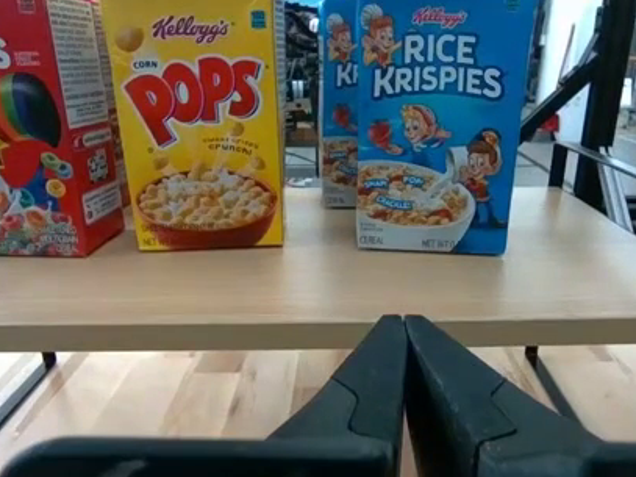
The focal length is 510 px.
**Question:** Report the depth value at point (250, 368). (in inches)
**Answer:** 16.3 inches

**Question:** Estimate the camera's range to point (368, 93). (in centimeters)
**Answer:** 22.8 centimeters

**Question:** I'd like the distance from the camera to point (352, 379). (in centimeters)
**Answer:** 7.3 centimeters

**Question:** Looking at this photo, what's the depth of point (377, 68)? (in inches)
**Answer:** 8.8 inches

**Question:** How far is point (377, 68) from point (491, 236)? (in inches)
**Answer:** 3.8 inches

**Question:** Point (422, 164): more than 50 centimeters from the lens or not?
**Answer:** No

